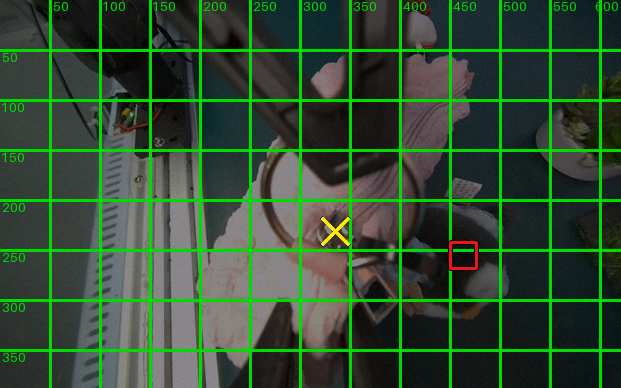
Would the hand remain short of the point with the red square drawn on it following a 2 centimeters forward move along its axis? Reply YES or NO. YES
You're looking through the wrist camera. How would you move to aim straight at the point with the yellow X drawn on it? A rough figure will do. right by 1 centimeter; up by 3 centimeters
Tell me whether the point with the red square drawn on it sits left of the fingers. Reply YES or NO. NO
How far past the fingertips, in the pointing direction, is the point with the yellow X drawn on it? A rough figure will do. 1 centimeter
